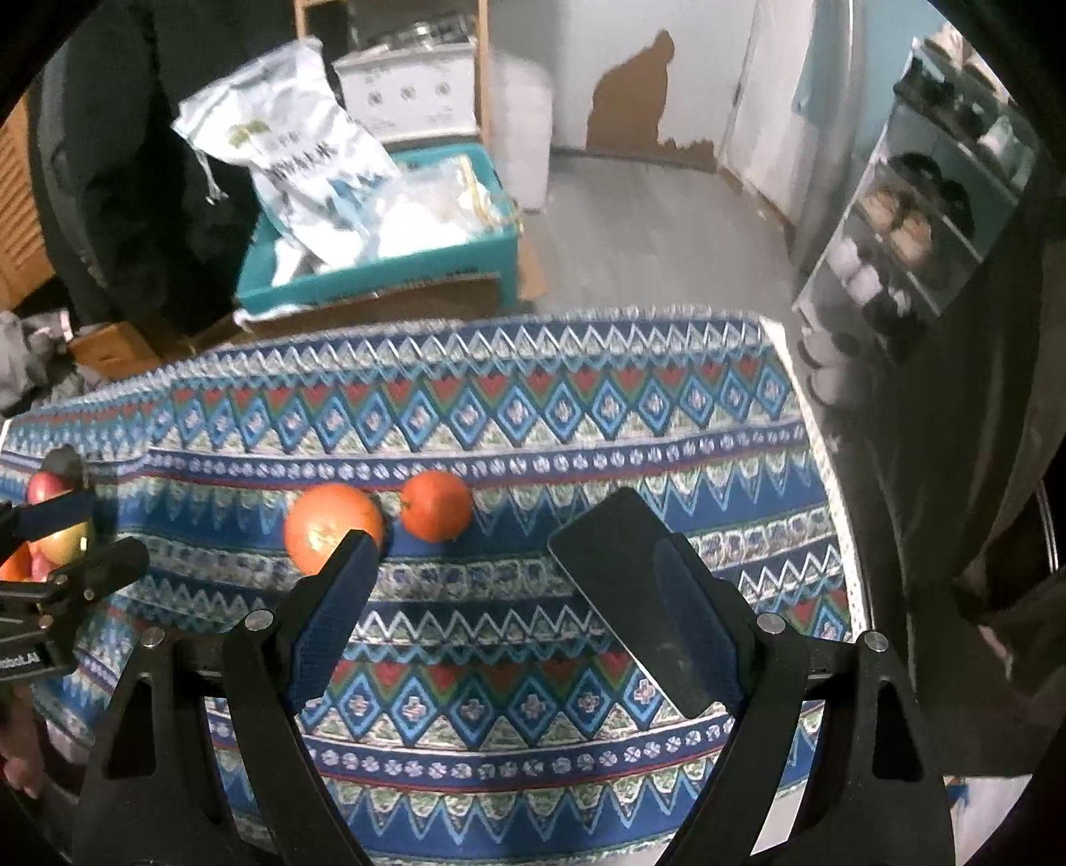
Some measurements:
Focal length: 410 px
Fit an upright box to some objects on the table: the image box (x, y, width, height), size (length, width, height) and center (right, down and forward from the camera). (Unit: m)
- orange fruit: [400, 470, 74, 73]; [0.044, 0.039, 0.036]; [-0.060, 0.050, 0.255] m

